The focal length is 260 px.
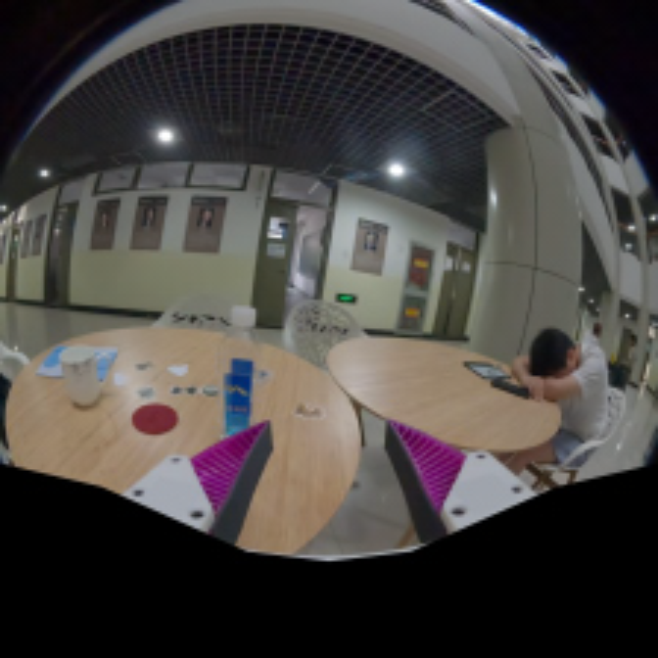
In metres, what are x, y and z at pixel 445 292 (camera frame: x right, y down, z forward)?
(2.394, -0.740, 4.920)

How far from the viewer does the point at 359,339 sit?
1.129 m

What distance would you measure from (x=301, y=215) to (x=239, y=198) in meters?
1.053

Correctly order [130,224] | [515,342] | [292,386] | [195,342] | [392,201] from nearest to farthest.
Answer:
1. [292,386]
2. [195,342]
3. [515,342]
4. [130,224]
5. [392,201]

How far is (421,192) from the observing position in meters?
3.616

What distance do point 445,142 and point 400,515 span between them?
3272 mm

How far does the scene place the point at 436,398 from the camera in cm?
63.0

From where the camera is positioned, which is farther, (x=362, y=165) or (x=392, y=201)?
(x=392, y=201)

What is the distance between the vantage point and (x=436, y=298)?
4888 mm

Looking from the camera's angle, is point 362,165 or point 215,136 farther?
point 362,165

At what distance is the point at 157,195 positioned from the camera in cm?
303.6

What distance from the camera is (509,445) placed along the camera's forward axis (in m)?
0.408

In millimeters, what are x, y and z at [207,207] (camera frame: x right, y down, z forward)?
(-1920, -1900, 3384)

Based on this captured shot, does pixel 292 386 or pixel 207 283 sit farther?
pixel 207 283

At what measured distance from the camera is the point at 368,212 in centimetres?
407.0

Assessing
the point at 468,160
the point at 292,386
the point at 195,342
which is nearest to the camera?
the point at 292,386

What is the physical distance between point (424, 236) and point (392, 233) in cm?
73.4

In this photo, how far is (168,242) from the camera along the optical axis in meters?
3.323

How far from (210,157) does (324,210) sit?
2.104 metres

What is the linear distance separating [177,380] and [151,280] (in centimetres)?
392.1

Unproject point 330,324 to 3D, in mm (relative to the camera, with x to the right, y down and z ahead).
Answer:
(8, -23, 1716)

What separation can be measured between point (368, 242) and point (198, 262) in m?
2.830

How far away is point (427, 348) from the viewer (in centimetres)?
115.9
